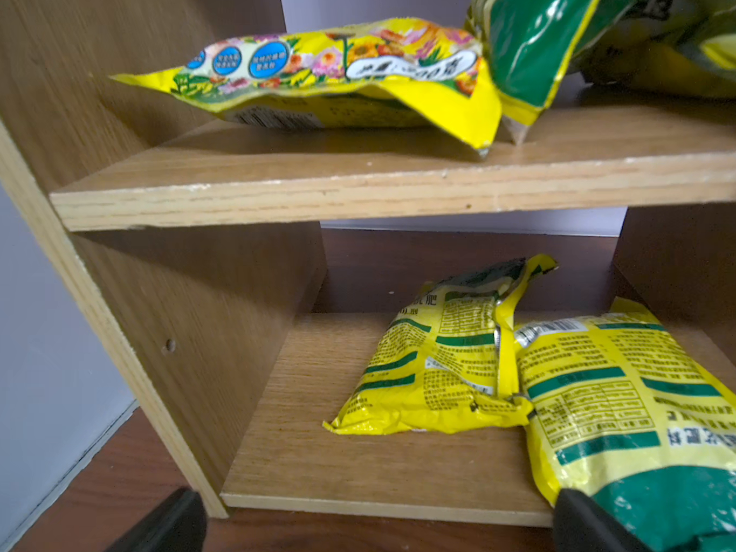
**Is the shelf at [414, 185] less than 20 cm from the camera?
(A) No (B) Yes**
B

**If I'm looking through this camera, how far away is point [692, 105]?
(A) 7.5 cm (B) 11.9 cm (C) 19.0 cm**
B

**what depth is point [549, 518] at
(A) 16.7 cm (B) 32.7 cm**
A

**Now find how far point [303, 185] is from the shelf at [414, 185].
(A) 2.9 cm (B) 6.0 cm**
A

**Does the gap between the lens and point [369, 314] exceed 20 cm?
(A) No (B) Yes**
B

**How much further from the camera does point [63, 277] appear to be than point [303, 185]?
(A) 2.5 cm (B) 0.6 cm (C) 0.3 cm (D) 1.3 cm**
A

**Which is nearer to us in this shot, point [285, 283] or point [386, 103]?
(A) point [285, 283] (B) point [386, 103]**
B

